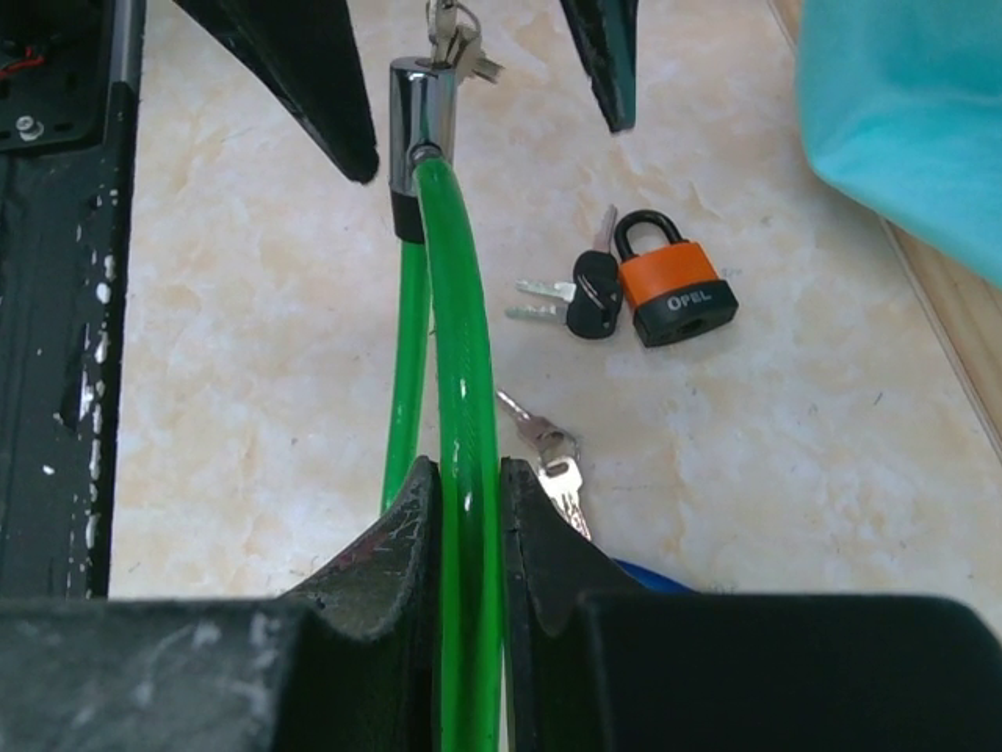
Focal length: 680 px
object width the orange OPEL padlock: 0.04 m.
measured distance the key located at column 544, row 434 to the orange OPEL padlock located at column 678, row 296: 0.09 m.
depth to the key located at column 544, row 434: 0.31 m.
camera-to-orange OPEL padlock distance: 0.31 m.
